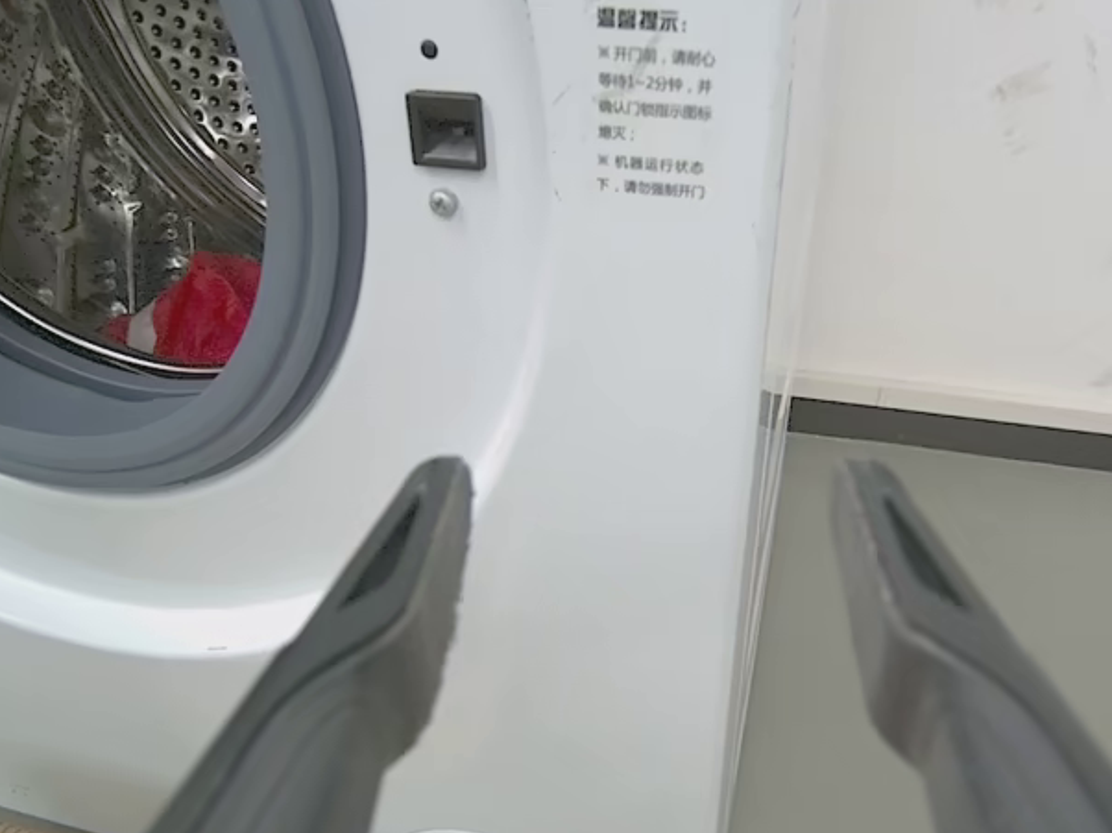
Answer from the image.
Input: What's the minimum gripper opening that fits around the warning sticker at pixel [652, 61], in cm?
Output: around 3.1 centimetres
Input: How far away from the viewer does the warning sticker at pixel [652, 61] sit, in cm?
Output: around 22.5 centimetres
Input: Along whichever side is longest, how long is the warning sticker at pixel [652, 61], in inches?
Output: around 1.9 inches
